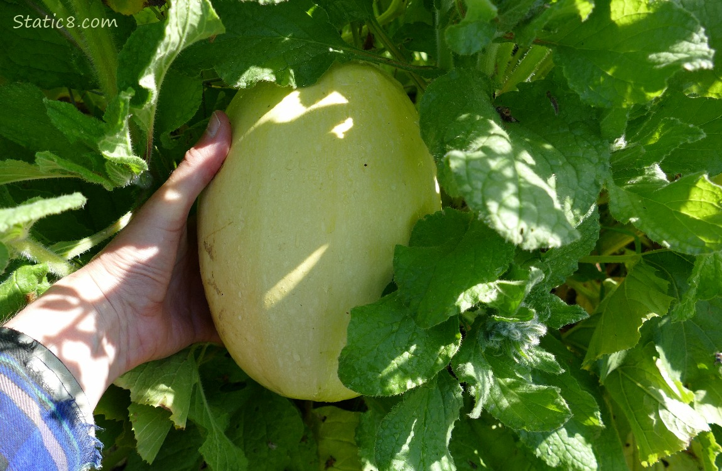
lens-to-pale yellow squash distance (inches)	20.5
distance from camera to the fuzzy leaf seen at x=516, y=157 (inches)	18.4
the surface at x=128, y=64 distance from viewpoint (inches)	19.0
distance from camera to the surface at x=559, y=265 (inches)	21.9
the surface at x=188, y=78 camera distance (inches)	21.5
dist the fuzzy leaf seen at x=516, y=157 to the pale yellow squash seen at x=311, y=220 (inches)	5.2
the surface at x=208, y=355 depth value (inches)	26.0
